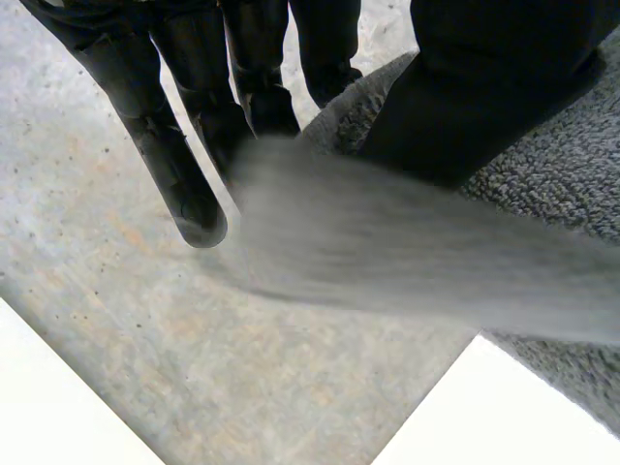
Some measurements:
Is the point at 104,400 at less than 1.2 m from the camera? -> yes
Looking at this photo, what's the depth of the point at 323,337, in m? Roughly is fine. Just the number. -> 0.70
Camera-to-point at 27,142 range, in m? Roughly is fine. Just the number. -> 0.68
